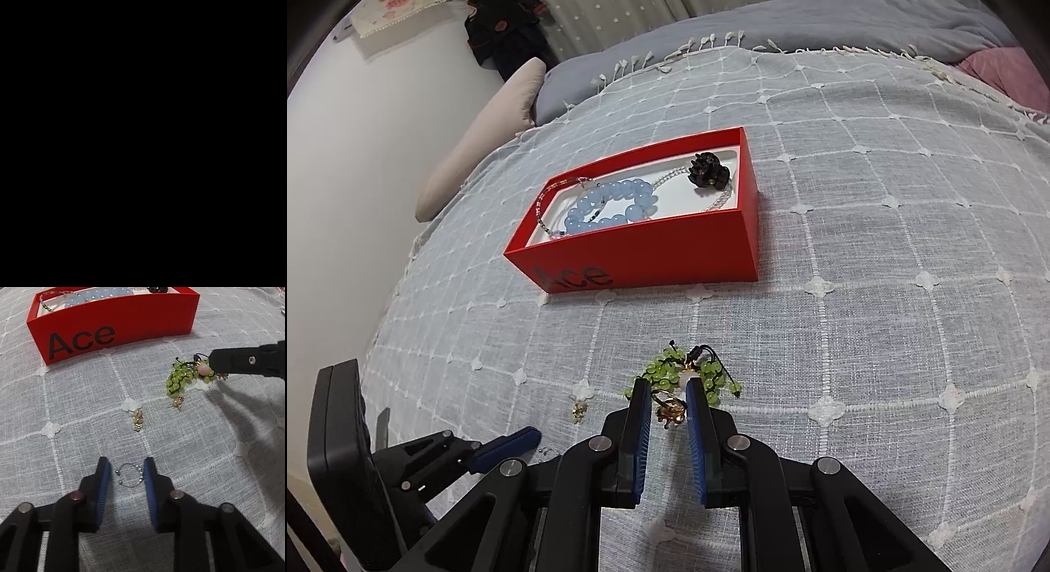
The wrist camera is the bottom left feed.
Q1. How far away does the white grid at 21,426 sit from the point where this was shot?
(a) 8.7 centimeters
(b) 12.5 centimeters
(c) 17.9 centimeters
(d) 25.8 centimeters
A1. b

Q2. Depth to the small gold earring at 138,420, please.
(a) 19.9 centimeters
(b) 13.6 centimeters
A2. b

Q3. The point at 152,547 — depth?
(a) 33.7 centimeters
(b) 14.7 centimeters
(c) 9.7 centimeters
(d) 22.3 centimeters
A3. c

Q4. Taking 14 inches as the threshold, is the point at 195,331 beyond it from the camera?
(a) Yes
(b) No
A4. b

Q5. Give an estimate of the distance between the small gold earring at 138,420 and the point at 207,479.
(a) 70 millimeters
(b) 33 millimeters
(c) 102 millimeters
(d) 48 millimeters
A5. a

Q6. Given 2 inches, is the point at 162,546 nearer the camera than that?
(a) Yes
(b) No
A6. b

